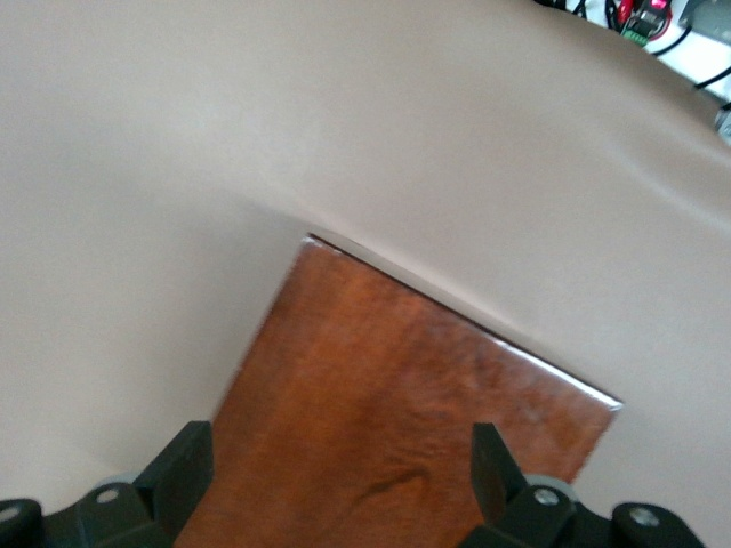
camera-to-spot at (71, 530) distance:
9.9 cm
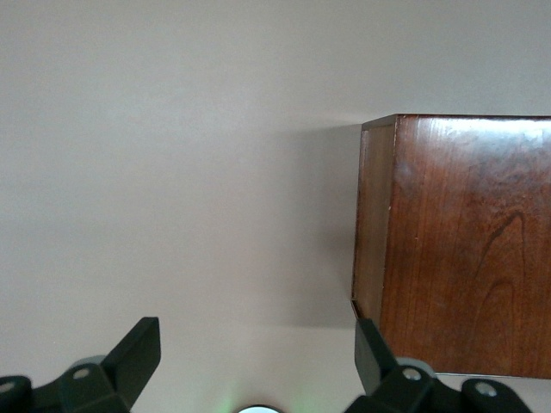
camera-to-spot at (0, 281) distance:
69.0 cm
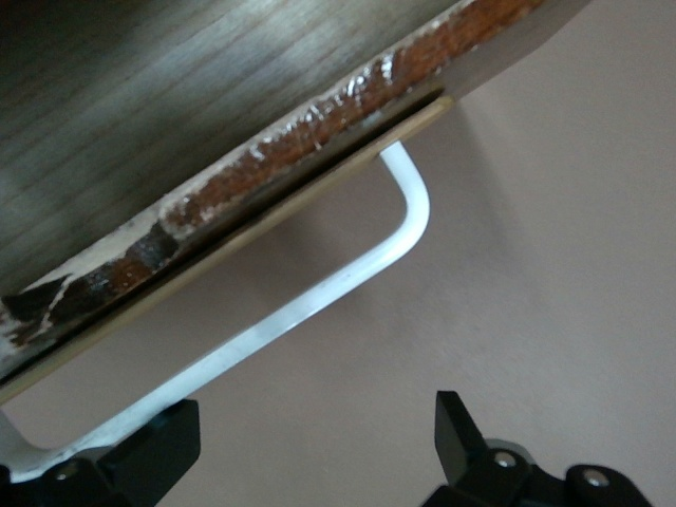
camera-to-spot at (582, 21) distance:
27.0 cm
